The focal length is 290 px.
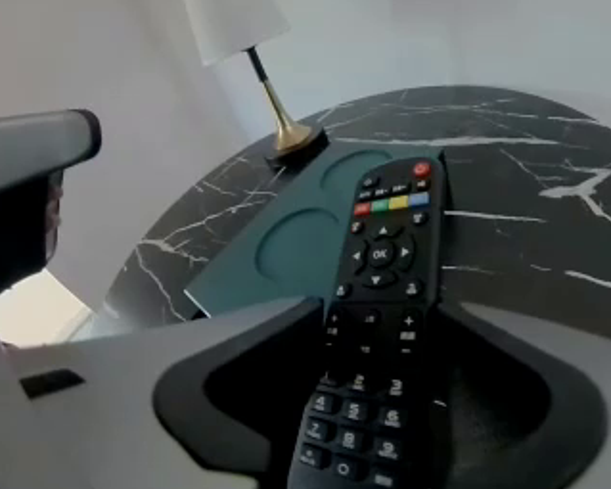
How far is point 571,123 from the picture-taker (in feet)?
0.84

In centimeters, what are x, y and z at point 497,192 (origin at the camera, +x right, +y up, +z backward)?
(20.4, 4.7, -26.3)

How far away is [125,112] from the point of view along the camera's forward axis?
1.26 meters

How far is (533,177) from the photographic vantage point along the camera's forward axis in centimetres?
24.8

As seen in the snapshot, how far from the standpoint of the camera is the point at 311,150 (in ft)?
1.66

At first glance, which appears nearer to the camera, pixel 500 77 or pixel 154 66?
pixel 500 77

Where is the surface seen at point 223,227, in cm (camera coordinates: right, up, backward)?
(-12.8, 2.4, -46.6)

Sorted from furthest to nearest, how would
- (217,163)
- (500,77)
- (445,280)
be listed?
(217,163)
(500,77)
(445,280)

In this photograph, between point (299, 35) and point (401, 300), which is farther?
point (299, 35)

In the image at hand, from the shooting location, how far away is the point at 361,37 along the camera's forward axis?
51.9 cm

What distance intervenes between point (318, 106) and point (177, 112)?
99.0 cm

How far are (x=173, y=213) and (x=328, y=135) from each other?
351 millimetres

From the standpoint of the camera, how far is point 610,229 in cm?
17.1

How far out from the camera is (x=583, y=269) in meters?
0.17

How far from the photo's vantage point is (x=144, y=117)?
1.32m

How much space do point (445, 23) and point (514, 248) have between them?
442 mm

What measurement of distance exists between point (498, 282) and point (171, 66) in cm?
159.3

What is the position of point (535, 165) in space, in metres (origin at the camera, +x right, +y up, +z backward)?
(0.261, 0.078, -0.255)

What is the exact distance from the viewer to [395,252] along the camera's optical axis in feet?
0.38

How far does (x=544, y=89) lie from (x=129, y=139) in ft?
5.34

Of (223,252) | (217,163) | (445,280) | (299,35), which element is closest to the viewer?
(445,280)

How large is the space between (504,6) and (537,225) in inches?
15.28
